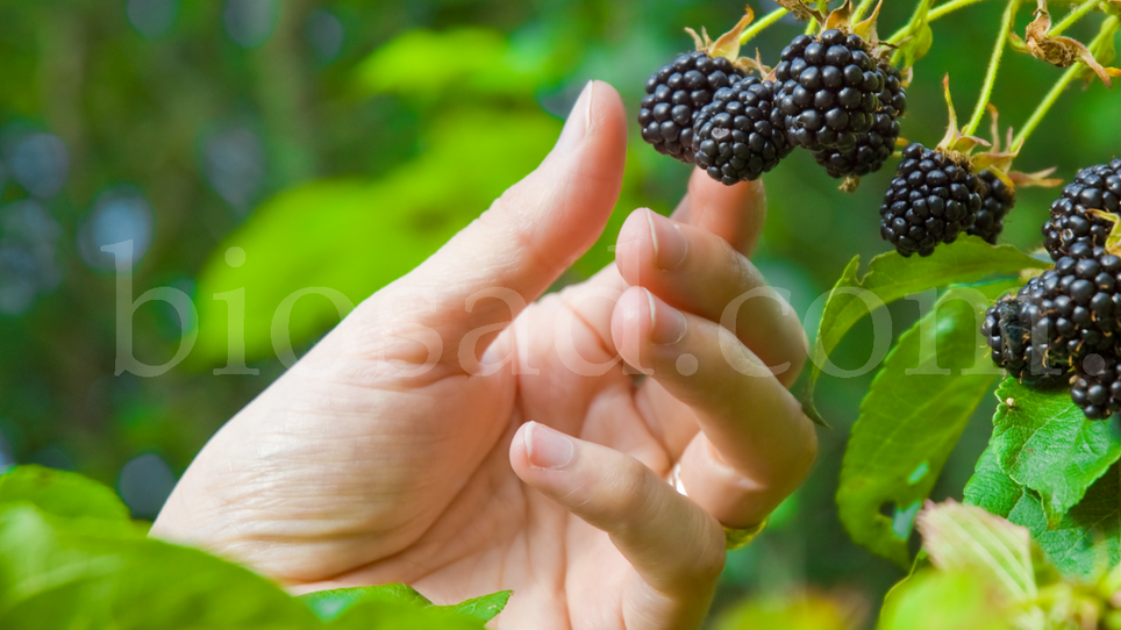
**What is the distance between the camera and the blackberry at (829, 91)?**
28.2 cm.

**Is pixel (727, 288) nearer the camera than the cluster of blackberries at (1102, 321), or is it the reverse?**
The cluster of blackberries at (1102, 321).

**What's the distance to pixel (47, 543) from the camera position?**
15.9 cm.

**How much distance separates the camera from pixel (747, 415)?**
39.7 cm.

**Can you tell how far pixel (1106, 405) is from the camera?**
25.0 cm.

